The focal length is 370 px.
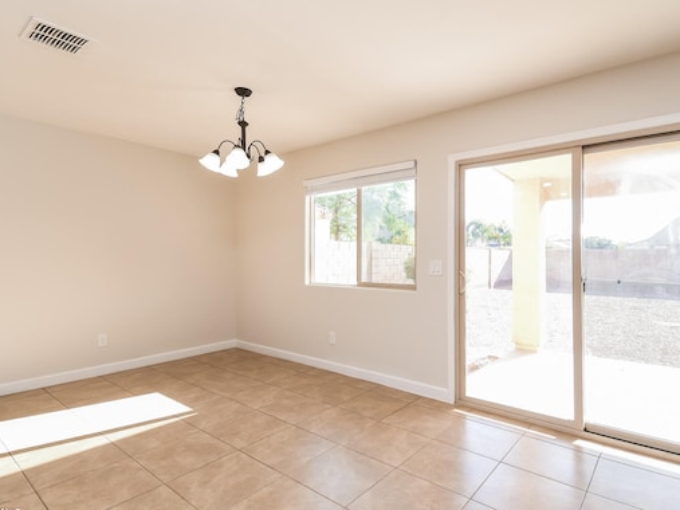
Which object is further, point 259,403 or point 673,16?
point 259,403

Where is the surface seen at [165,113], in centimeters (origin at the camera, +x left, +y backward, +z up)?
(158, -347, 129)

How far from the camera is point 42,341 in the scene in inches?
153

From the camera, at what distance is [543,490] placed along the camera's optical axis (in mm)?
2026

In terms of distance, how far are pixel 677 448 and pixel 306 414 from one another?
2.60 metres

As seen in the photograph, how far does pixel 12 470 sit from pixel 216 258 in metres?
3.17

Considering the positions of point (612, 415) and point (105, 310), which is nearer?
point (612, 415)

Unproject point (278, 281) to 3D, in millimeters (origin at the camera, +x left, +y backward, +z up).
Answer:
(786, -4859, -340)

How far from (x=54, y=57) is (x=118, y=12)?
821 mm

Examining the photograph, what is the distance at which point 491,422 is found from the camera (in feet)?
9.51

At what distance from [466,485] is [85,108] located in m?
4.16

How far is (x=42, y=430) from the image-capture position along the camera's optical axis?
9.58 feet

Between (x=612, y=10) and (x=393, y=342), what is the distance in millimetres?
2959

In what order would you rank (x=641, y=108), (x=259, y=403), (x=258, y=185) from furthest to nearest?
(x=258, y=185) → (x=259, y=403) → (x=641, y=108)

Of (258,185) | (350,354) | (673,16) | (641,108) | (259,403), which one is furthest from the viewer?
(258,185)

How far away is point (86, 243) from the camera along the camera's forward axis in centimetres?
415

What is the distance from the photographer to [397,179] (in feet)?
12.2

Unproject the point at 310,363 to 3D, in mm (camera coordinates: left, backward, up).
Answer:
(342, -4466, -1291)

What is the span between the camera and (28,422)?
3.07 meters

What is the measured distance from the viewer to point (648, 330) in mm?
2441

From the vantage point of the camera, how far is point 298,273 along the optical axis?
4.61 meters

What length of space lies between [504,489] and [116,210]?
4531mm
